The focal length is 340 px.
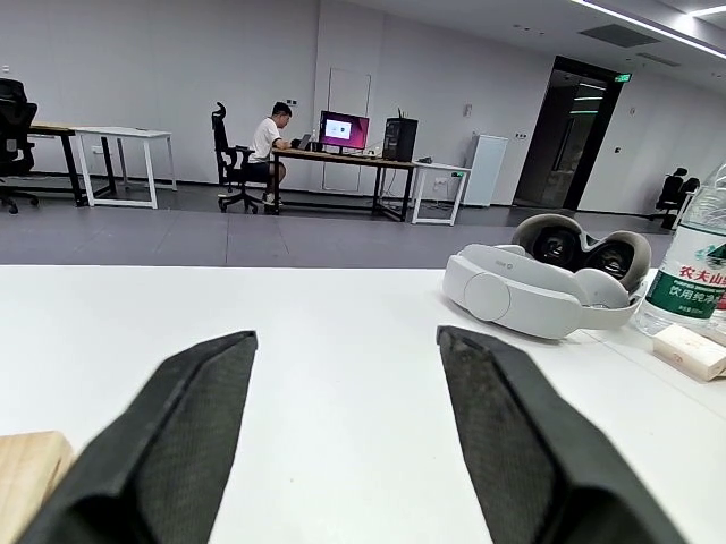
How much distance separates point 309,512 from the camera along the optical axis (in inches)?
6.36

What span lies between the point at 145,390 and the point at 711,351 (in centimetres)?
44.3

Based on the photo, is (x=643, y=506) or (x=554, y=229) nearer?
(x=643, y=506)

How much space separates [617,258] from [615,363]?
0.548ft

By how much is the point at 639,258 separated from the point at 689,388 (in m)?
0.163

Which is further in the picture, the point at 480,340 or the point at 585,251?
the point at 585,251

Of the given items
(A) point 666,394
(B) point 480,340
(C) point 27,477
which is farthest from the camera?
(A) point 666,394

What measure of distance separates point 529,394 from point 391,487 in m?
0.142

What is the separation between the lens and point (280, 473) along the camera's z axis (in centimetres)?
17.7

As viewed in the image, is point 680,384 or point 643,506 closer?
point 643,506

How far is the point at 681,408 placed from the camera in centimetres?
26.9

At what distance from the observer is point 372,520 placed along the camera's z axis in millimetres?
162

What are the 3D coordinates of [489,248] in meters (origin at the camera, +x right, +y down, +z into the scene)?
(0.145, -0.056, 0.377)

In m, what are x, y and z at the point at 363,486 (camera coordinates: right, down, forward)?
(0.003, 0.096, 0.176)

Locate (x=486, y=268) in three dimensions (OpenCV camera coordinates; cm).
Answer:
(13.7, -3.4, 36.6)

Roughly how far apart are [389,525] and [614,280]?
35.7 centimetres

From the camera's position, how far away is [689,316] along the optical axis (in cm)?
35.6

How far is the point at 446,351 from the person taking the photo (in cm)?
9.2

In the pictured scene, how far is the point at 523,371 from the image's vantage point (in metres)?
0.066

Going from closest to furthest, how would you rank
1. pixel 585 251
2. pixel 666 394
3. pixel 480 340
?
pixel 480 340 < pixel 666 394 < pixel 585 251

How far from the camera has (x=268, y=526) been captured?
15.4cm

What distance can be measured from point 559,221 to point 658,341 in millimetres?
179

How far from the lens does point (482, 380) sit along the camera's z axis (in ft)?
0.237
